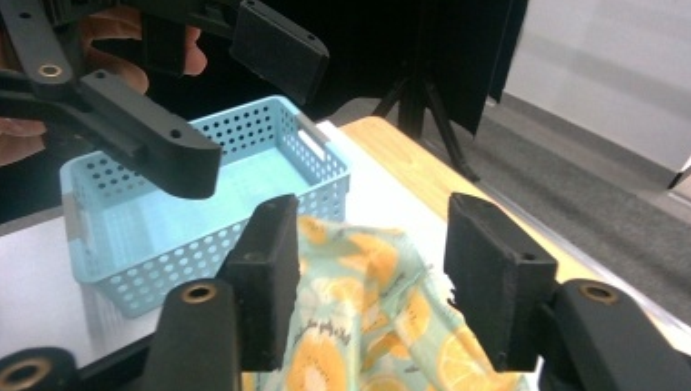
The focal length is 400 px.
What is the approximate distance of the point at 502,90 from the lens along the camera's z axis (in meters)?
1.874

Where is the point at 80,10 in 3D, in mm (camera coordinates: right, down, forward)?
(-101, -71, 150)

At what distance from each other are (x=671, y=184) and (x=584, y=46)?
593mm

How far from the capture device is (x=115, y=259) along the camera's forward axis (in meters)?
0.459

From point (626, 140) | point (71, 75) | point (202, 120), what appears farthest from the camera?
point (626, 140)

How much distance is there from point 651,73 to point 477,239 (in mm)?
1679

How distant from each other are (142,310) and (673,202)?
1.695 metres

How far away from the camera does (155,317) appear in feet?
1.326

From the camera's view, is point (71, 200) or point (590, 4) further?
point (590, 4)

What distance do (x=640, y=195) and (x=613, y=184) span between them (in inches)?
3.58

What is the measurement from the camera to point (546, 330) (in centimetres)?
7.3

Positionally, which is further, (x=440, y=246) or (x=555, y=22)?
(x=555, y=22)

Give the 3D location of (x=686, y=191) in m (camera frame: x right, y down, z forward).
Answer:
(1.217, -0.012, 1.425)

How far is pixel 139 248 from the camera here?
0.472 metres

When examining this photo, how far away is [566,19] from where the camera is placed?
1.526m

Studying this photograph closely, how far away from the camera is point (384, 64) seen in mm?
1548

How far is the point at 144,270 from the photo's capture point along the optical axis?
1.198ft

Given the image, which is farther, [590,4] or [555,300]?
[590,4]

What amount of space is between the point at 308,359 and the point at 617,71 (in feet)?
5.485

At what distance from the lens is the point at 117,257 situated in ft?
1.513

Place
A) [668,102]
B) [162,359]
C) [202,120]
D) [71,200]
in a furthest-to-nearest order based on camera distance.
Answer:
[668,102] → [202,120] → [71,200] → [162,359]

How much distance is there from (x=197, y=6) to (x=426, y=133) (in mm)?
1645

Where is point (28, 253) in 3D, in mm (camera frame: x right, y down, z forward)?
(-388, 71, 471)
